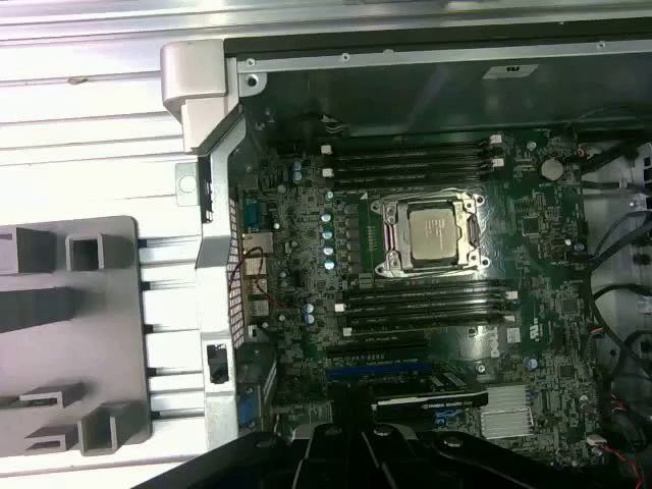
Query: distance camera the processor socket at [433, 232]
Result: The camera is separated from the processor socket at [433, 232] by 13.9 in.
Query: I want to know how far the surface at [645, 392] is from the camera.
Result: The distance from the camera to the surface at [645, 392] is 13.9 in.
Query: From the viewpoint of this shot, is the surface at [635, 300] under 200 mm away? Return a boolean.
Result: False
